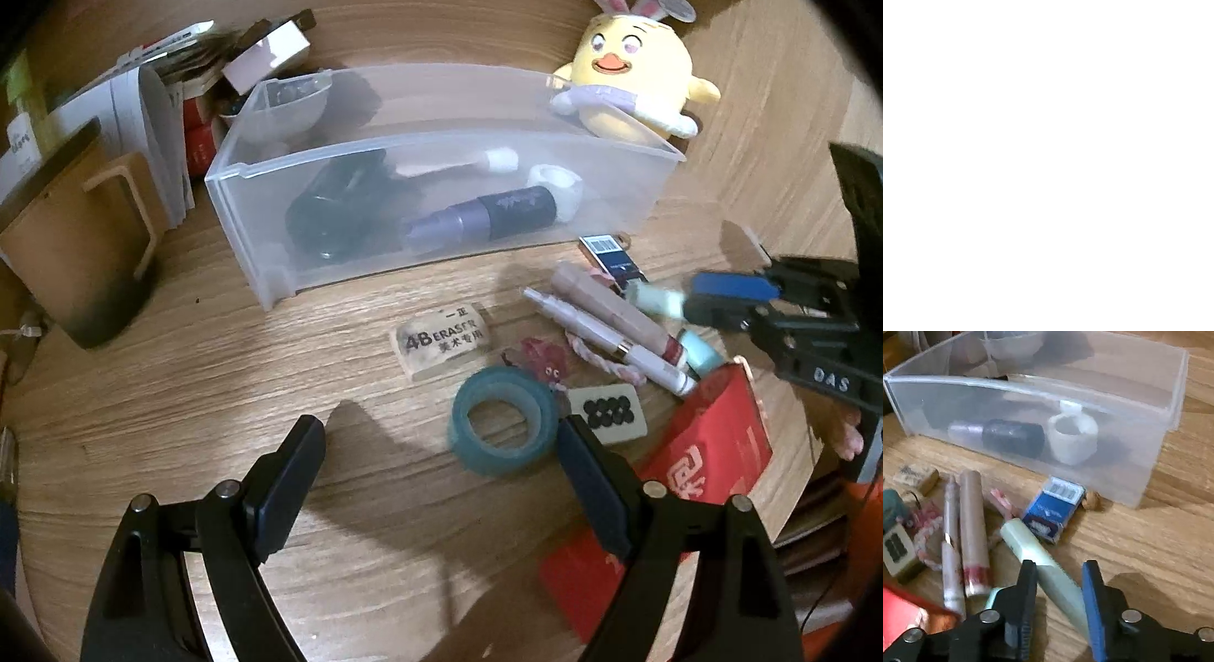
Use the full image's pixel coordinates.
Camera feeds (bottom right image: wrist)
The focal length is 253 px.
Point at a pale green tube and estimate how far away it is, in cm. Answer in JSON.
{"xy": [1045, 562], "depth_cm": 12.8}
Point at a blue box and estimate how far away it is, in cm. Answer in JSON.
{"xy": [1053, 509], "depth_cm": 16.3}
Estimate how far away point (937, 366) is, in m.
0.229
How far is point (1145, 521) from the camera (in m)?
0.163
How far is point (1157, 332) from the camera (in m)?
0.272
